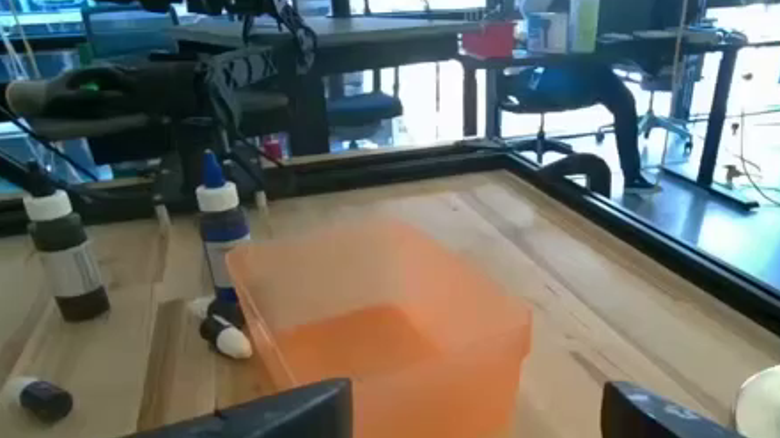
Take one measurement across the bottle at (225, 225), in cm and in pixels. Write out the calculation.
True size ≈ 3.0 cm
Edge pixels: (202, 230), (245, 221)
Apparent size = √((245 - 202)² + (230 - 221)²) = 44 px
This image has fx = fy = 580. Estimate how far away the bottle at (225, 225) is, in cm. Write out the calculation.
Depth = focal length × true size / apparent size = 580 × 3.0 / 44 = 39.5 cm
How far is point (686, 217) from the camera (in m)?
2.70
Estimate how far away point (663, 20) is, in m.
2.49
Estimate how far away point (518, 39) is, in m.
2.30
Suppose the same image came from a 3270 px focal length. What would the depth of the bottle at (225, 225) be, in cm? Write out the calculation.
Depth = focal length × true size / apparent size = 3270 × 3.0 / 44 = 223.0 cm
